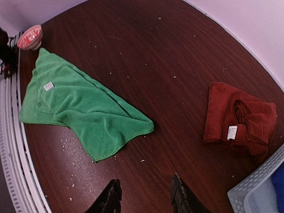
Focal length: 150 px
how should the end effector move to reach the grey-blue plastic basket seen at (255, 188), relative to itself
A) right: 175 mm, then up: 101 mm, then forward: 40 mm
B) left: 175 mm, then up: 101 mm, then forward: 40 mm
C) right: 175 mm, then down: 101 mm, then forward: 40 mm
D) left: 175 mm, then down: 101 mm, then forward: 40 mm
C)

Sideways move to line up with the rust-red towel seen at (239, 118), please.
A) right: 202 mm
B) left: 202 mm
A)

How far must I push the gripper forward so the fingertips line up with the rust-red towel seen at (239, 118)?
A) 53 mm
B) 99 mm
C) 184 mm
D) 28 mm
C)

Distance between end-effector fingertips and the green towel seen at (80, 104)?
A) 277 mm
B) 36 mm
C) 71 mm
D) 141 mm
A)

